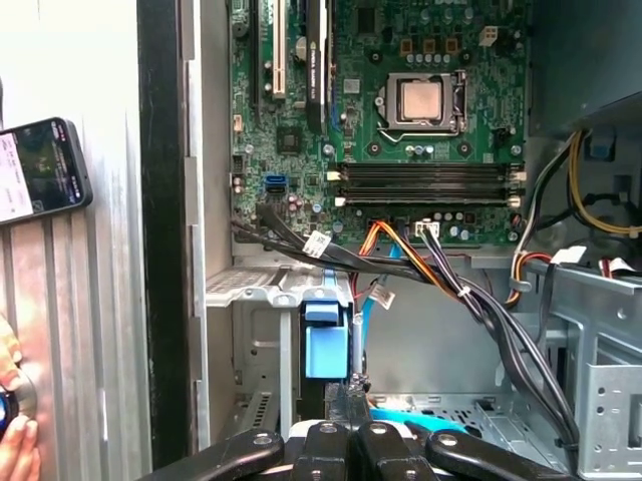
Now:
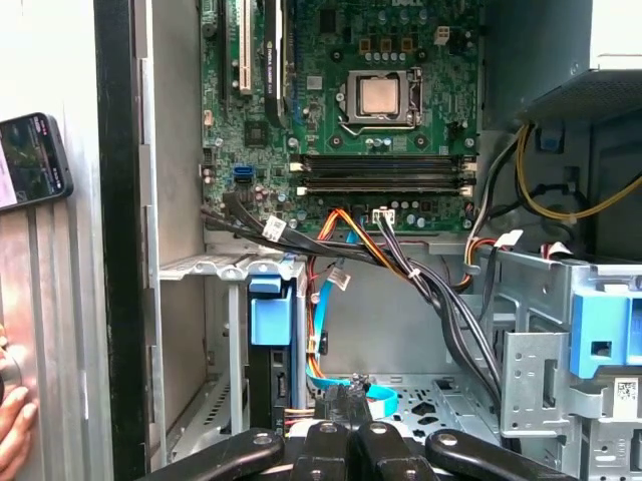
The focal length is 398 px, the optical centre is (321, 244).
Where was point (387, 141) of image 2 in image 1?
[429, 149]
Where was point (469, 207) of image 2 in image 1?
[517, 219]
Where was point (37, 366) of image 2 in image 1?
[53, 385]
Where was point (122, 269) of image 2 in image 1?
[166, 296]
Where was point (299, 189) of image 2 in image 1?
[337, 200]
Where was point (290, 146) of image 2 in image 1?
[325, 154]
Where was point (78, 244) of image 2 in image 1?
[98, 256]
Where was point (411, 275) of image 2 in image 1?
[462, 293]
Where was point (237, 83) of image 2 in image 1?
[270, 86]
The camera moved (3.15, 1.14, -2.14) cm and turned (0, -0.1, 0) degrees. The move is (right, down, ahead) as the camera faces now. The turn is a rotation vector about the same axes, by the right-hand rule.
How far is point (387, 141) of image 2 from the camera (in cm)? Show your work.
In image 1: (429, 149)
Lens distortion: small
With the camera's turn undone = (429, 149) rotated by (0, 0.1, 0) degrees = (430, 149)
Shift in x = 430 − 387 = 43 px
Pixels from centre = 430 − 321 = 109 px
Depth = (focal length × move right − pixels from centre × move ahead) ÷ shift = (398 × 3.15 − 109 × (-2.14)) ÷ 43 = (1253.7 − (-233.26)) ÷ 43 = 1486.96 ÷ 43 = 34.6 cm
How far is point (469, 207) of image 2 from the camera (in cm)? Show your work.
In image 1: (517, 219)
Lens distortion: small
With the camera's turn undone = (517, 219) rotated by (0, 0.1, 0) degrees = (518, 219)
Shift in x = 518 − 469 = 49 px
Pixels from centre = 518 − 321 = 197 px
Depth = (focal length × move right − pixels from centre × move ahead) ÷ shift = (398 × 3.15 − 197 × (-2.14)) ÷ 49 = (1253.7 − (-421.58)) ÷ 49 = 1675.28 ÷ 49 = 34.2 cm
